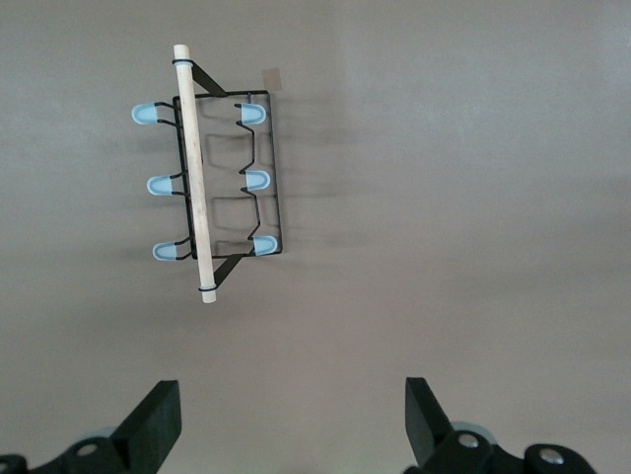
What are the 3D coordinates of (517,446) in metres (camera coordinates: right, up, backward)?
(0.331, -0.342, -0.631)

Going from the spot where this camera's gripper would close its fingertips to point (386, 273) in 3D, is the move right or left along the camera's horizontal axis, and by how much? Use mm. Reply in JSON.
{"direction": "right", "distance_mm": 112}

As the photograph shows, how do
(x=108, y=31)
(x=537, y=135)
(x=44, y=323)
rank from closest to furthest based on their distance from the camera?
(x=108, y=31)
(x=537, y=135)
(x=44, y=323)

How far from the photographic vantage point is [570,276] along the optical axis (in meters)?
0.577

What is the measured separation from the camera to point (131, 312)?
57.3 cm

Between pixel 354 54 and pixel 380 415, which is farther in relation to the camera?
pixel 380 415

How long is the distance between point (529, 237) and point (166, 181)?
0.505 m

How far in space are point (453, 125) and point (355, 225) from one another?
0.194 m

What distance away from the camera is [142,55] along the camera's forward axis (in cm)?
50.7

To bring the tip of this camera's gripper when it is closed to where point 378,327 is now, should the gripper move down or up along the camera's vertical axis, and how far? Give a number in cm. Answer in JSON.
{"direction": "down", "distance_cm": 6.9}

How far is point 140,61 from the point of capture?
50.8 centimetres

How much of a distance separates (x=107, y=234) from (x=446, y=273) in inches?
19.70

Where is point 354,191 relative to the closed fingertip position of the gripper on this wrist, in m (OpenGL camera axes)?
(0.061, 0.134, -0.382)

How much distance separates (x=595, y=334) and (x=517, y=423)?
0.189 meters

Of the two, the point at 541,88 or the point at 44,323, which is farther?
the point at 44,323

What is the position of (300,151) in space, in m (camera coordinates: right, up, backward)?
(-0.026, 0.125, -0.535)

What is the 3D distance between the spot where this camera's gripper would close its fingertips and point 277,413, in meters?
0.497

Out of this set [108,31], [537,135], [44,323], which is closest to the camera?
[108,31]

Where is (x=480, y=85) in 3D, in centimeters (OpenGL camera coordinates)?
(22.3, 21.5, -52.3)

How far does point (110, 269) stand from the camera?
0.560 meters

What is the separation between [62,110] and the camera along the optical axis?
20.38 inches

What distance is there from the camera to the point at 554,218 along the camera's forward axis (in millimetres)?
559

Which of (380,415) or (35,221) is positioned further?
(380,415)

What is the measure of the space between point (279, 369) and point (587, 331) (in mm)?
486

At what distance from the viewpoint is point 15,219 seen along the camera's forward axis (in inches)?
21.40

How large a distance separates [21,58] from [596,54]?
0.776m

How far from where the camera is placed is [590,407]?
620mm
